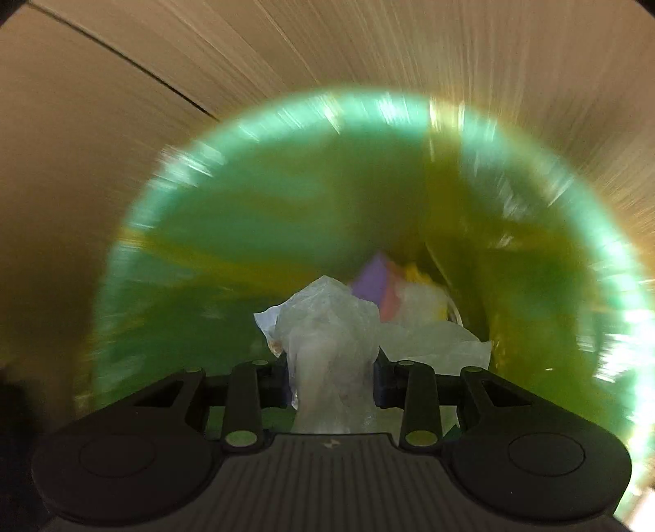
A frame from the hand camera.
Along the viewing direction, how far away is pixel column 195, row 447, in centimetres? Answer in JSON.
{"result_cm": 5.1}
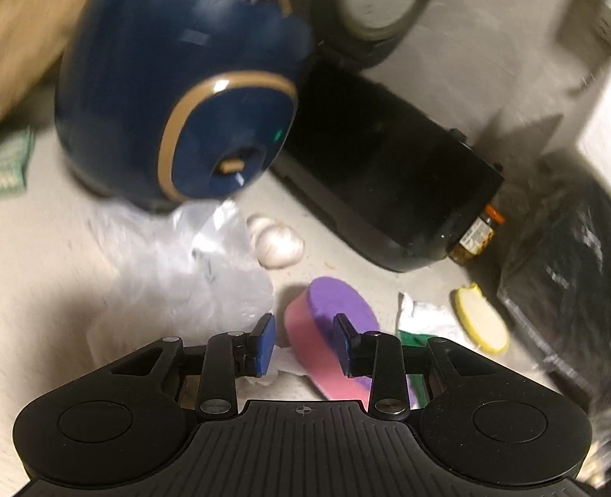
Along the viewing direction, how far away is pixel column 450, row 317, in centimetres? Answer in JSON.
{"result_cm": 32.9}
